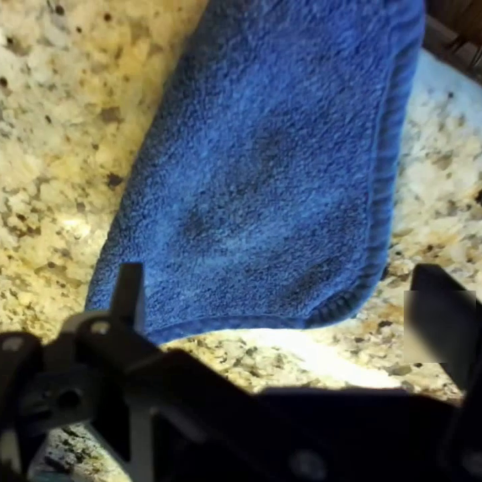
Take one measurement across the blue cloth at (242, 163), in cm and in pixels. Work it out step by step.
Physical size ≈ 12.3 cm
Edges: (141, 147), (393, 188)
Size in the image = √((393 - 141)² + (188 - 147)²) = 255 px
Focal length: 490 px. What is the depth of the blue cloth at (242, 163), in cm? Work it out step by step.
Depth = focal length · physical size / size in the image = 490 · 12.3 / 255 = 23.6 cm
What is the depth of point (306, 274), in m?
0.27
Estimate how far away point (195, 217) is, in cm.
26.0
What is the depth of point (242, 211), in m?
0.26
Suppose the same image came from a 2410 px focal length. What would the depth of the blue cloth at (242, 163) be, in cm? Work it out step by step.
Depth = focal length · physical size / size in the image = 2410 · 12.3 / 255 = 116.2 cm
